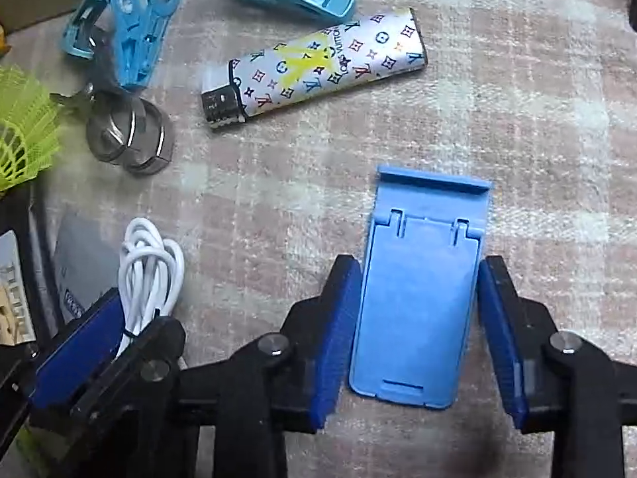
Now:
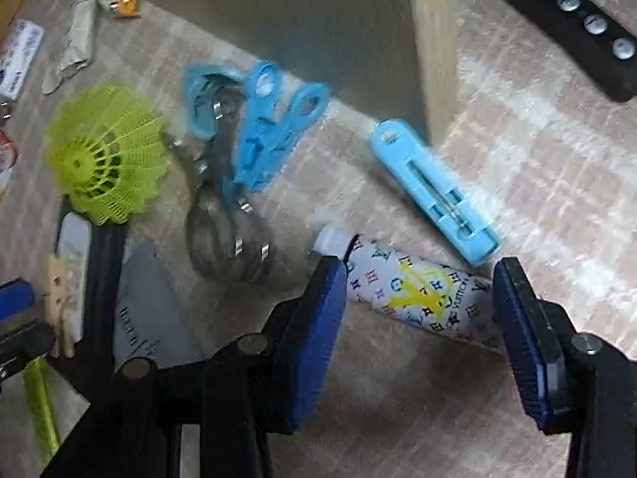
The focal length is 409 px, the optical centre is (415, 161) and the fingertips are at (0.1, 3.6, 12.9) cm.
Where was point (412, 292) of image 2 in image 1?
[298, 64]
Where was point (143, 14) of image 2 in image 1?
[12, 44]
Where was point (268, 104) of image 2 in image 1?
[133, 18]
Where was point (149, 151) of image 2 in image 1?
[44, 124]
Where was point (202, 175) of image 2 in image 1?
[92, 91]
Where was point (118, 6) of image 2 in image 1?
out of view
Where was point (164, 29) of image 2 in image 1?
[33, 37]
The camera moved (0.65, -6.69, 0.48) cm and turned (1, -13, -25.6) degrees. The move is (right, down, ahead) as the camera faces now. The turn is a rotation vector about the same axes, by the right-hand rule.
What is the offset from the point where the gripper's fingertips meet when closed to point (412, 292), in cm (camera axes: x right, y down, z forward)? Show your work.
Match in image 1: (298, 64)
Lens distortion: small
Without the rotation = (298, 64) rotated by (-1, 13, 25.6) degrees = (441, 54)
Parallax in y = 54 - 292 = -238 px
Pixels from centre = 54 - 161 = -107 px
Depth = (focal length · move down - pixels from centre · move ahead) / parallax = (409 · (-6.69) - (-107) · 0.48) / (-238) = (-2736.21 - (-51.36)) / (-238) = -2684.85 / (-238) = 11.3 cm
Right of the camera = (x - centre x) · depth / focal length = (412 - 415) · 11.3 / 409 = -0.1 cm
Down from the camera = (y - centre y) · depth / focal length = (292 - 161) · 11.3 / 409 = 3.6 cm
Offset = (right, down, depth) - fingertips = (-0.1, 3.6, 11.3) - (0.1, 3.6, 12.9) = (-0.2, 0.0, -1.6) cm
If I closed now, would that point be between the fingertips? yes
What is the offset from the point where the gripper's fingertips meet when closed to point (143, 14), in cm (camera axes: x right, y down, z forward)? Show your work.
Match in image 1: (12, 44)
Lens distortion: too large to triangulate
Depth ≈ 17.3 cm
Right of the camera ≈ -14.6 cm
Down from the camera ≈ -7.9 cm
Offset = (right, down, depth) - fingertips = (-14.6, -7.9, 17.3) - (0.1, 3.6, 12.9) = (-14.7, -11.5, 4.4) cm
If I closed now, would that point be between the fingertips? no
